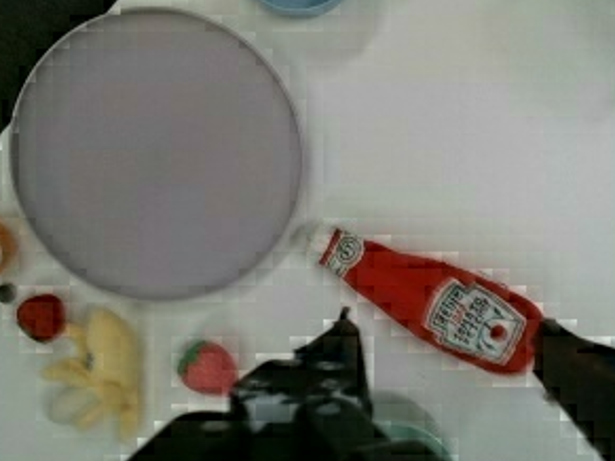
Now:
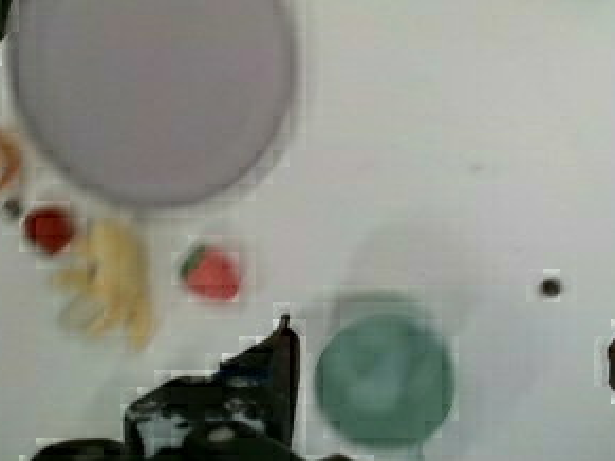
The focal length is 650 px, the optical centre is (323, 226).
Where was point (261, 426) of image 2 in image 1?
on the gripper
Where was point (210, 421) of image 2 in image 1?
on the gripper
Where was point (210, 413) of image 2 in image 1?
on the gripper
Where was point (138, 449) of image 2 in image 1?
on the gripper
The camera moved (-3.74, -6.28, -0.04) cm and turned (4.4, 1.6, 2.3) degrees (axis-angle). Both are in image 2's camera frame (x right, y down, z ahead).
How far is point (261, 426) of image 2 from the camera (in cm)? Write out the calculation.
In image 1: it moves with the camera, so can't triangulate
Depth by eye ~ 10.9 cm
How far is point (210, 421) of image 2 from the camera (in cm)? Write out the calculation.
In image 1: it moves with the camera, so can't triangulate
Depth by eye ~ 10.9 cm
